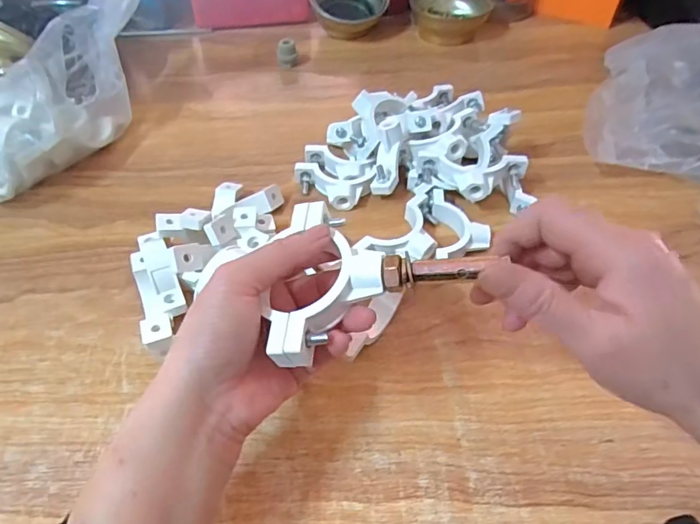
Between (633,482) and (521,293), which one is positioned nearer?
(521,293)

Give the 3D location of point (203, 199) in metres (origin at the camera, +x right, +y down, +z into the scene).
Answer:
(-0.132, -0.056, 0.444)

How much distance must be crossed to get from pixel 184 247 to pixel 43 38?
28.2 centimetres

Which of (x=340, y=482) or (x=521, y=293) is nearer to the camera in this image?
(x=521, y=293)

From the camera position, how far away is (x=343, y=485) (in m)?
0.284

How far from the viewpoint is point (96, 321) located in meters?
0.354

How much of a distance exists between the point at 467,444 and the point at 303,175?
0.859 feet

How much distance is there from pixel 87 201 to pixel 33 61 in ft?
0.459

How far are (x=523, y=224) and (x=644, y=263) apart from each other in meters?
0.047

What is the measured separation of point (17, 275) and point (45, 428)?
0.469 feet

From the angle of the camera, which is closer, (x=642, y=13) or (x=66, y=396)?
(x=66, y=396)

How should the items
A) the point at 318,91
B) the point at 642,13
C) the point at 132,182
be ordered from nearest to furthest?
1. the point at 132,182
2. the point at 318,91
3. the point at 642,13

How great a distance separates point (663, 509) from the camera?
28.1 centimetres

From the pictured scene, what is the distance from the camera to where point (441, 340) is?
1.142 ft

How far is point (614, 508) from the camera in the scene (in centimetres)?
28.1

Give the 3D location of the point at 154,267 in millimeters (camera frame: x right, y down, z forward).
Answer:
(-140, 4, 352)

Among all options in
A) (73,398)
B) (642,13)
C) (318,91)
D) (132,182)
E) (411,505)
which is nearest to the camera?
(411,505)

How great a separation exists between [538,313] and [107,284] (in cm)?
31.1

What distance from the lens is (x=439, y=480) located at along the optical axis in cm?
28.7

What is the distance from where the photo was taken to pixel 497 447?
0.986 feet

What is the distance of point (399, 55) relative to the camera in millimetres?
626

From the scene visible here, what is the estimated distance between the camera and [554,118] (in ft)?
1.698

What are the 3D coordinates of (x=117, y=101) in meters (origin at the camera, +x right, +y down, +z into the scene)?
(-0.231, -0.160, 0.483)
